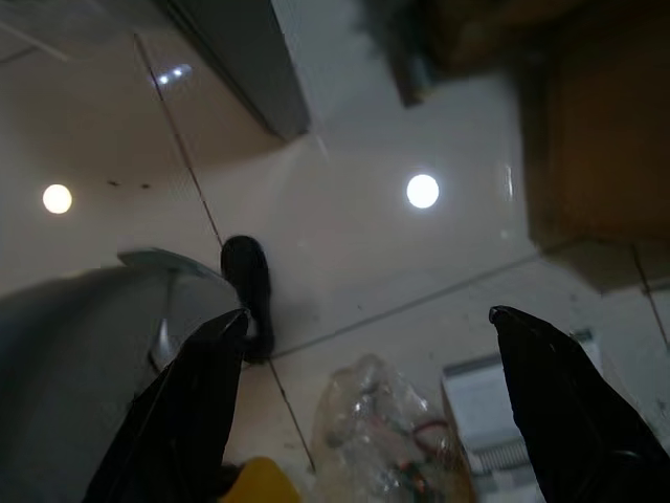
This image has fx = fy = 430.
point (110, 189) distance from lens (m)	0.658
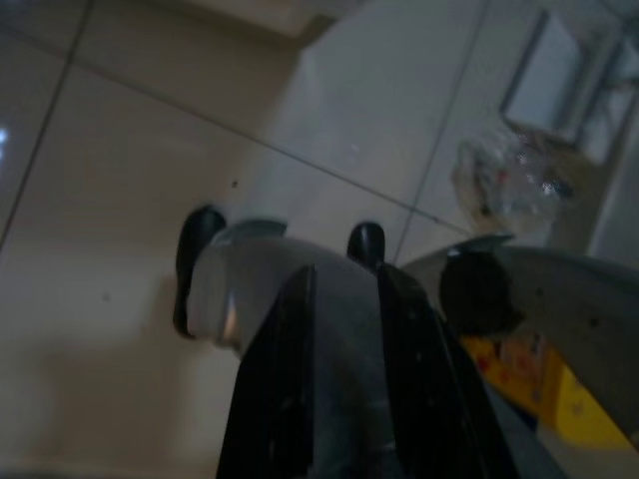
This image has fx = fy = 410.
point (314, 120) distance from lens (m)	0.649
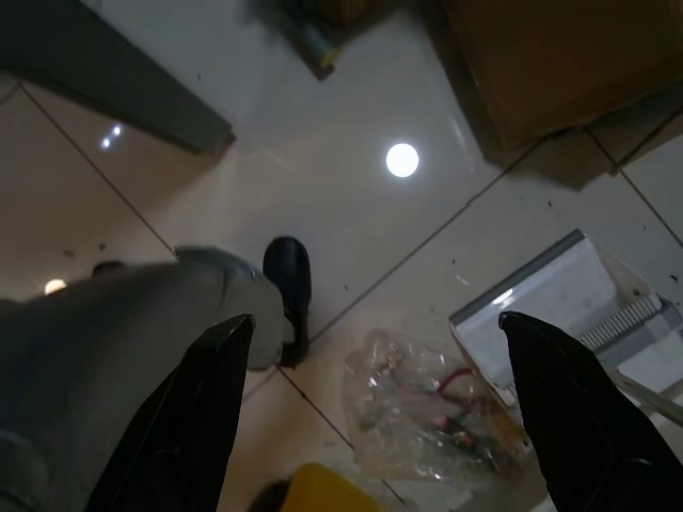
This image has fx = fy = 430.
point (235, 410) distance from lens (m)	0.100
